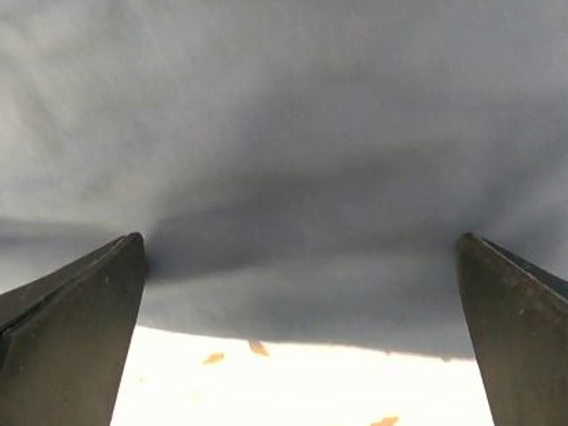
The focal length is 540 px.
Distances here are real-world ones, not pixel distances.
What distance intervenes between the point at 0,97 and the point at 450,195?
0.424ft

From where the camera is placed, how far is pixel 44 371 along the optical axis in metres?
0.096

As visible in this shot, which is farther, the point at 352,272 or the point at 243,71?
the point at 352,272

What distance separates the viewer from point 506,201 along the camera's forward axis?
146 millimetres

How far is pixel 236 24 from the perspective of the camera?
0.132 meters

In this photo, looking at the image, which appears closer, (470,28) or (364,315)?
(470,28)

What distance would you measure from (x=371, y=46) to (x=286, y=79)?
0.076 feet

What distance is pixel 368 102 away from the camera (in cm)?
13.7

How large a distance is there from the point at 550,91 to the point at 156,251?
123 millimetres

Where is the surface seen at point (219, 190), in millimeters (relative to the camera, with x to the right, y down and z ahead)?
(-19, -7, 159)

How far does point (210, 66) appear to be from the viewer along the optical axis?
0.139m

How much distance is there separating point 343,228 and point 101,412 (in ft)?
0.259

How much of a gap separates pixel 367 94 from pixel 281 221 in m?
0.047

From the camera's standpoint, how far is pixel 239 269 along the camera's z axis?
0.174m

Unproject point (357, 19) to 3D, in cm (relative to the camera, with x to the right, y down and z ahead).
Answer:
(1.8, -4.6, 12.6)

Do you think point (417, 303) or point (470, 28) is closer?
point (470, 28)

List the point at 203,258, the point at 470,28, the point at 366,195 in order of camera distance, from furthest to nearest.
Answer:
the point at 203,258
the point at 366,195
the point at 470,28

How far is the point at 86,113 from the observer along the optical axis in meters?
0.153

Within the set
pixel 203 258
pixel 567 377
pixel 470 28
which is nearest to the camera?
pixel 567 377

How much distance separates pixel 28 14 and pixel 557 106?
0.448 feet

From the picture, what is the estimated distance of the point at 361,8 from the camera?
0.410 feet

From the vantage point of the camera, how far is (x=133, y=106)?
0.149 metres

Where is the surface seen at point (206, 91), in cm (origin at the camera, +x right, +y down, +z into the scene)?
(-2.1, -3.2, 14.3)
